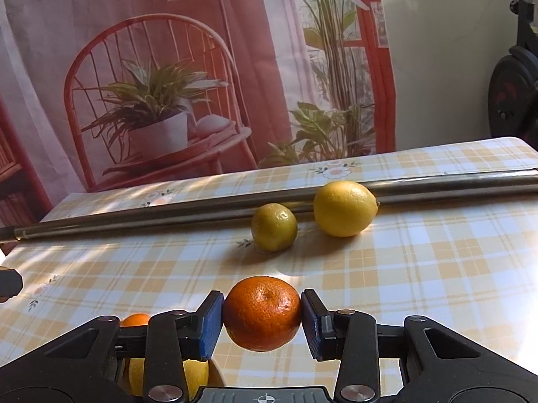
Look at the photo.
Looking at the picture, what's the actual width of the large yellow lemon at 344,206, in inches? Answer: Just about 2.5 in.
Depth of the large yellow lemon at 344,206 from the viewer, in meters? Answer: Close to 0.296 m.
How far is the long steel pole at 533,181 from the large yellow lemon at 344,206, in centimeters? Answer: About 24.2 cm apart.
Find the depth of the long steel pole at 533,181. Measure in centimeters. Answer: About 28.0 cm from the camera.
